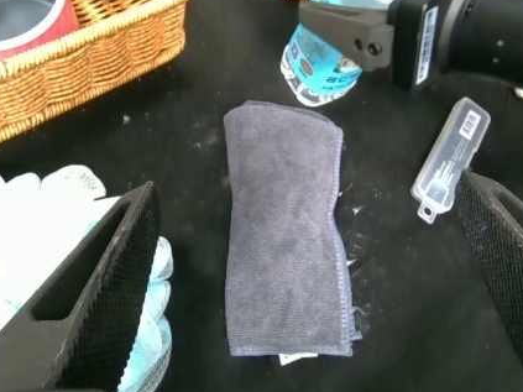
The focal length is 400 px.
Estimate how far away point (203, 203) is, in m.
0.296
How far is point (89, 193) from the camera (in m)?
0.204
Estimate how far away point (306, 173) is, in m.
0.294
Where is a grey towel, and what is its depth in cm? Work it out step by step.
Position in the image: (289, 317)
Edge pixels: (290, 107), (292, 352)
Apparent size = √((292 − 290)² + (352 − 107)²) = 245 px
Physical size ≈ 17.2 cm
Depth = focal length × physical size / apparent size = 400 × 17.2 / 245 = 28.1 cm
